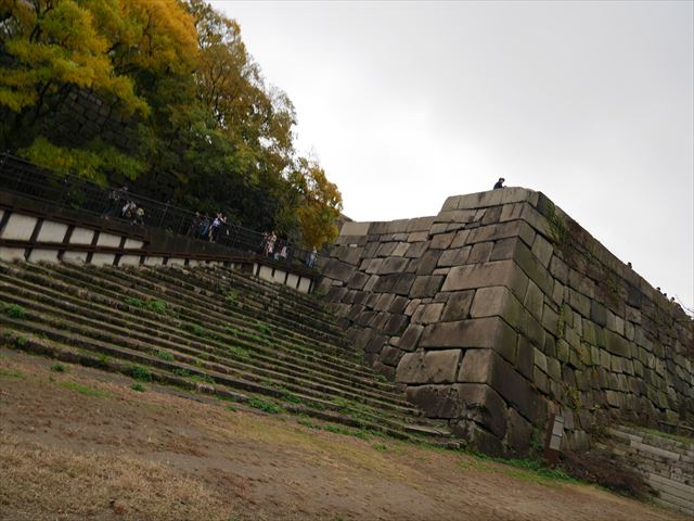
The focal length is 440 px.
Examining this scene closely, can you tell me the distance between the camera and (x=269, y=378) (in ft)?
25.6

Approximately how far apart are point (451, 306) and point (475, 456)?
3.82 metres

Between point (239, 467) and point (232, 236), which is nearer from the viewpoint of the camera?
point (239, 467)

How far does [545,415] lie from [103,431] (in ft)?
30.2

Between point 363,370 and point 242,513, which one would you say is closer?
point 242,513

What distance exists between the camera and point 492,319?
32.2ft

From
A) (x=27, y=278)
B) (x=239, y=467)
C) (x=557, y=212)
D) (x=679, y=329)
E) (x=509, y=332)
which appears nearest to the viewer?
(x=239, y=467)

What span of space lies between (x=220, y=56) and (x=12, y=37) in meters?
7.63

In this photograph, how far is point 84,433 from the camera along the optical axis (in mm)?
3266

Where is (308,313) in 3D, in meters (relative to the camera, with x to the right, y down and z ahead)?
(-1.22, 1.67, 13.87)

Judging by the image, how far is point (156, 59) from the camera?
50.5 ft

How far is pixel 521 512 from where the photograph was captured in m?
4.88

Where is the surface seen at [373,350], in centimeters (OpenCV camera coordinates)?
(76, 255, 1244)

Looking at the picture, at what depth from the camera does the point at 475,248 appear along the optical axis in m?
11.8

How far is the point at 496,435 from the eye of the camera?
8758mm

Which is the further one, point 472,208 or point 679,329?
point 679,329

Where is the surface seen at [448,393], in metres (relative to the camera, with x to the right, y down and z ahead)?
(2.20, 2.88, 9.47)

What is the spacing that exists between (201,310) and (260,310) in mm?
2111

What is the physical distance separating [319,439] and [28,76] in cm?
1190

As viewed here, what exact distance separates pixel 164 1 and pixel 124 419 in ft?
51.5

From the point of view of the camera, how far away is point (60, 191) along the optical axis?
33.5 feet

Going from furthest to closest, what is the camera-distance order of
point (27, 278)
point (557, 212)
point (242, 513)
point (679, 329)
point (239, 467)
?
point (679, 329)
point (557, 212)
point (27, 278)
point (239, 467)
point (242, 513)

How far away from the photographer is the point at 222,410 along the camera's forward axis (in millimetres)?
5496
